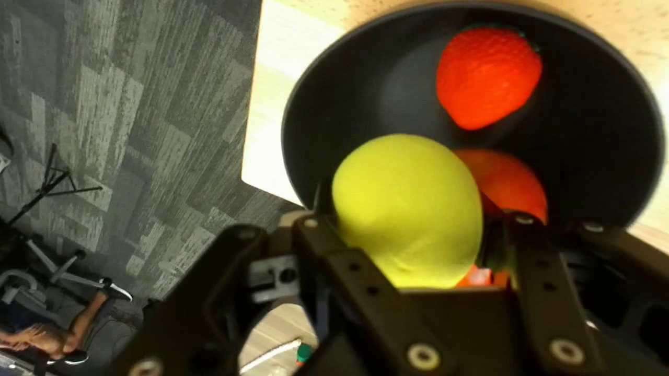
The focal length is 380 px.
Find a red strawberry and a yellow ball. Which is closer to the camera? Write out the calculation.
Red strawberry: pixel (488, 71), depth ≈ 16.8 cm
Yellow ball: pixel (405, 192), depth ≈ 13.7 cm
Compare the depths: 13.7 < 16.8
Answer: yellow ball
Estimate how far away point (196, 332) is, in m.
0.08
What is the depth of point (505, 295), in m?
0.09
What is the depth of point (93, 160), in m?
1.97
